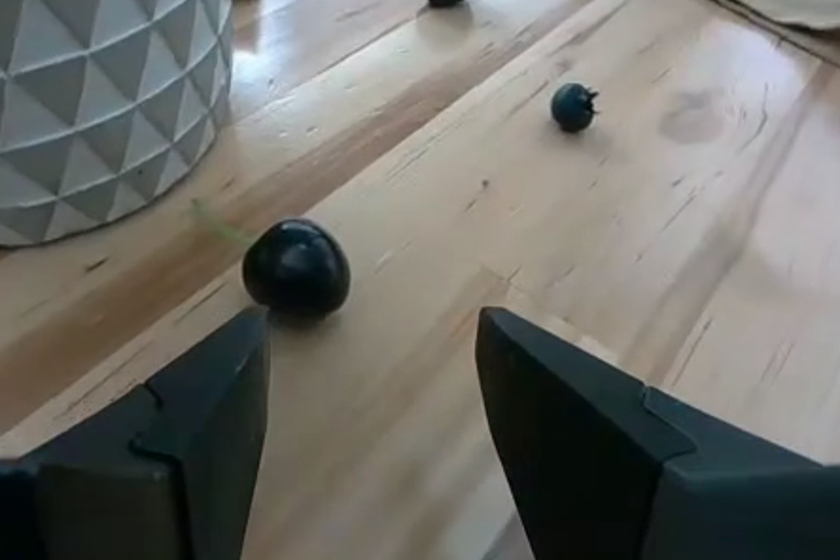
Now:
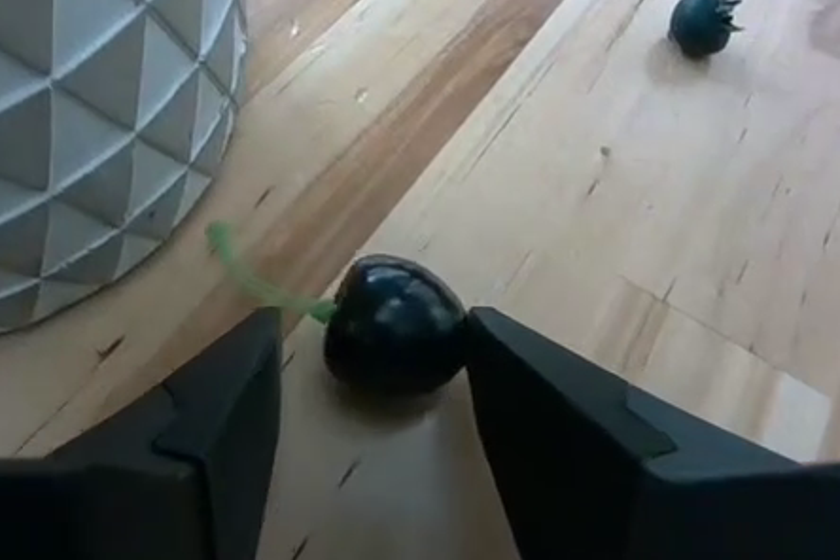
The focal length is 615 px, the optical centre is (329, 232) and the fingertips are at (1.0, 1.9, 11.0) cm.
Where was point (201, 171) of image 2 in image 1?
[181, 153]
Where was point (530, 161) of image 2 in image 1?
[428, 183]
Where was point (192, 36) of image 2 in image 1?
[182, 53]
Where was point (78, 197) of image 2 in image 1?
[93, 139]
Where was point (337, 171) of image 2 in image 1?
[284, 175]
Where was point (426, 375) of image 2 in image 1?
[316, 299]
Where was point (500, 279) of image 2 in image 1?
[389, 251]
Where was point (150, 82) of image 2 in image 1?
[150, 73]
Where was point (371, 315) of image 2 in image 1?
[281, 250]
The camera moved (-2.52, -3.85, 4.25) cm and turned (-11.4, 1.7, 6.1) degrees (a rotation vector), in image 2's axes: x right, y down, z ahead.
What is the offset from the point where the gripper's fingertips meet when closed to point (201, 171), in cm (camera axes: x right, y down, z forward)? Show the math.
Same point in image 1: (181, 153)
Lens distortion: small
Corrected for the turn = (181, 153) rotated by (11.4, -1.7, -6.1) degrees = (140, 41)
Shift in y = 41 - 171 = -130 px
Pixels from centre = 41 - 232 = -191 px
Depth = (focal length × move down - pixels from centre × move ahead) / shift = (615 × (-3.85) - (-191) × 4.25) / (-130) = (-2367.75 - (-811.75)) / (-130) = -1556 / (-130) = 12.0 cm
Right of the camera = (x - centre x) × depth / focal length = (201 - 329) × 12.0 / 615 = -2.5 cm
Down from the camera = (y - centre y) × depth / focal length = (171 - 232) × 12.0 / 615 = -1.2 cm
From the fingertips = (right, down, depth) - fingertips = (-2.5, -1.2, 12.0) - (1.0, 1.9, 11.0) = (-3.5, -3.1, 1.0) cm
Between the fingers? no
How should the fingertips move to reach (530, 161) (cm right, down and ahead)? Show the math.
Same point in image 1: (428, 183)
Lens distortion: small
Corrected for the turn = (428, 183) rotated by (11.4, -1.7, -6.1) degrees = (400, 47)
Shift in x = 400 - 530 = -130 px
Pixels from centre = 400 - 329 = 71 px
Depth = (focal length × move right - pixels from centre × move ahead) / shift = (615 × (-2.52) - 71 × 4.25) / (-130) = (-1549.8 - 301.75) / (-130) = -1851.55 / (-130) = 14.2 cm
Right of the camera = (x - centre x) × depth / focal length = (530 - 329) × 14.2 / 615 = 4.6 cm
Down from the camera = (y - centre y) × depth / focal length = (161 - 232) × 14.2 / 615 = -1.6 cm
From the fingertips = (right, down, depth) - fingertips = (4.6, -1.6, 14.2) - (1.0, 1.9, 11.0) = (3.6, -3.5, 3.2) cm
Between the fingers? no
